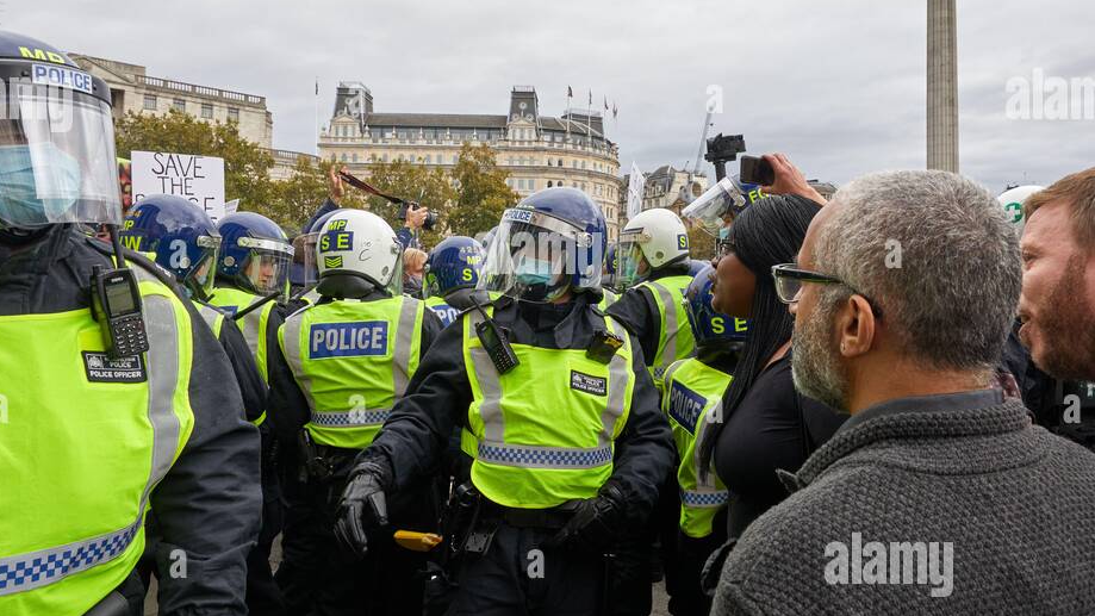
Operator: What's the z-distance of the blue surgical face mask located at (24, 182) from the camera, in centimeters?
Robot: 126.3cm
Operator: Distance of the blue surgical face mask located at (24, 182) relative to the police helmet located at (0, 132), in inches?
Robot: 2.8in
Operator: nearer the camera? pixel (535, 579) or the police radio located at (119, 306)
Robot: the police radio located at (119, 306)
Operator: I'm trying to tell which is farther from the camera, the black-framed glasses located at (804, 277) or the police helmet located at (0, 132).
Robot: the police helmet
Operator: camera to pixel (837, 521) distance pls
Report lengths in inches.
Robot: 32.2in
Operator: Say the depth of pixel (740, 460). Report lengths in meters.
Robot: 1.577m
